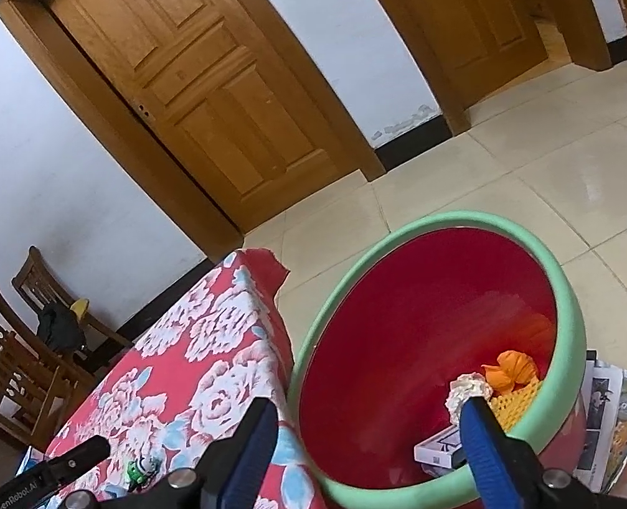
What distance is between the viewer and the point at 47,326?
1.89 meters

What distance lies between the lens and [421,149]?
5.425 feet

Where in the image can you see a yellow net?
[521,404]

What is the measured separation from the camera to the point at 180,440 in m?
0.30

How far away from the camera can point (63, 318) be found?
1.81 m

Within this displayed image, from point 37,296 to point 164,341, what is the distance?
2168 mm

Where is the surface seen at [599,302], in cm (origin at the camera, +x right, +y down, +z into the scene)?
(62.8, 8.6, 67.0)

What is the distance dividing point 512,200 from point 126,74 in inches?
73.63

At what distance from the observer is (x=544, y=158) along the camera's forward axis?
113.9cm

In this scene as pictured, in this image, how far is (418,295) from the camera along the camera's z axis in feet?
1.23

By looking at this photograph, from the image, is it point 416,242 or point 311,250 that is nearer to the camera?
point 416,242

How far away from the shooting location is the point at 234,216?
2149mm

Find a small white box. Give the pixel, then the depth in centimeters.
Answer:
(437, 444), 36.6 centimeters

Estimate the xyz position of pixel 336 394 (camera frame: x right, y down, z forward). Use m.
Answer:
(0.021, 0.135, 0.355)

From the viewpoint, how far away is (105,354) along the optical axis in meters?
2.28

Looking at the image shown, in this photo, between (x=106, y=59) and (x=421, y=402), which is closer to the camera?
(x=421, y=402)

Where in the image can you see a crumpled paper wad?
(468,391)

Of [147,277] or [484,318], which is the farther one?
[147,277]

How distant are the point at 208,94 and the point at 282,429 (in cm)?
183.4

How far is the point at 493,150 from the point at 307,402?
1372 millimetres
